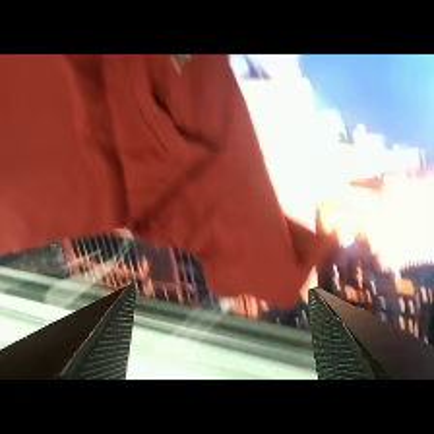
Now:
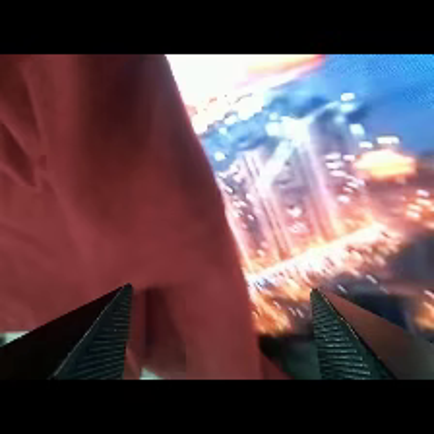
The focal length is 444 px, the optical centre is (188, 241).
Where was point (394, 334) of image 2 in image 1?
on the gripper
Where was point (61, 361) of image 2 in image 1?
on the gripper
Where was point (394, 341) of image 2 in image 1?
on the gripper
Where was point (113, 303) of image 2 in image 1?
on the gripper
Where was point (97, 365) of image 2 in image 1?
on the gripper
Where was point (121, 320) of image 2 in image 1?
on the gripper
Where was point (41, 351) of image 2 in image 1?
on the gripper
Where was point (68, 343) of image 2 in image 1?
on the gripper
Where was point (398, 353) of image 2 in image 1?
on the gripper
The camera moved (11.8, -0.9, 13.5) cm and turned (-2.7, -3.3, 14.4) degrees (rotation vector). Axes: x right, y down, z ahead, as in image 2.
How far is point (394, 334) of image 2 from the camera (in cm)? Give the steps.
In image 1: it moves with the camera, so can't triangulate
Depth ≈ 12.8 cm
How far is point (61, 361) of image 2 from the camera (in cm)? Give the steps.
In image 1: it moves with the camera, so can't triangulate
Depth ≈ 12.1 cm
